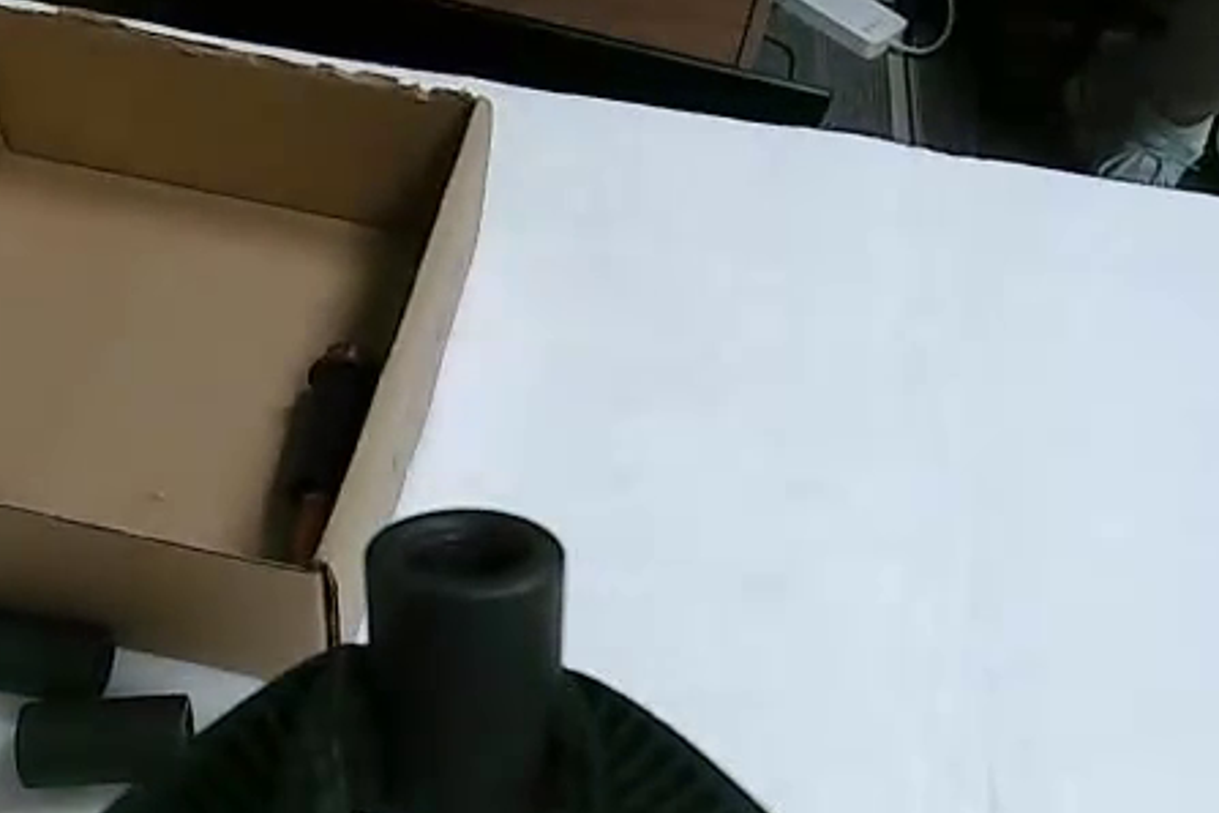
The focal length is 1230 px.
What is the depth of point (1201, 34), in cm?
123.4
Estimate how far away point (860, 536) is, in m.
0.319
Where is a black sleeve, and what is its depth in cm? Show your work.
Position in the image: (467, 694)
Opposite edges: (380, 710), (552, 710)
Size in the image = 552 - 380 = 172 px
True size ≈ 1.7 cm
Distance = focal length × true size / size in the image = 1230 × 1.7 / 172 = 12.2 cm
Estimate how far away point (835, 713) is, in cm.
28.9
